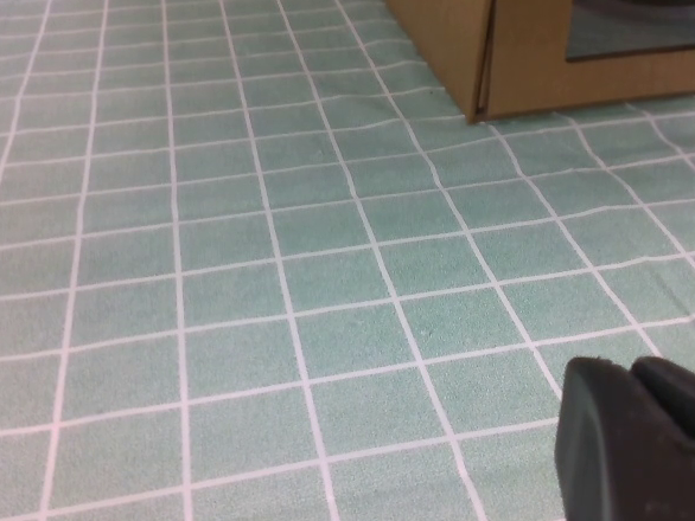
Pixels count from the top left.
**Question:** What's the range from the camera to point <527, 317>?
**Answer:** Looks like 31.5 cm.

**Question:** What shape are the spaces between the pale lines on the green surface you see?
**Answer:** Four-sided, like squares

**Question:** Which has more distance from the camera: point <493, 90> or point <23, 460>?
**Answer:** Point <493, 90> is further away.

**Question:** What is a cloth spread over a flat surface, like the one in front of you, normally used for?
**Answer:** Covering and protecting a surface

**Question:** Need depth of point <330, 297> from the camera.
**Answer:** I'd say 32.5 cm.

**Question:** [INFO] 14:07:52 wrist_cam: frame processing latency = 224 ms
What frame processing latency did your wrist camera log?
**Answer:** 224 ms

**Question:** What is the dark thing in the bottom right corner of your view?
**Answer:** Probably part of your gripper

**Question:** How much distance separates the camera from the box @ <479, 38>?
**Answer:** Close to 41.1 cm.

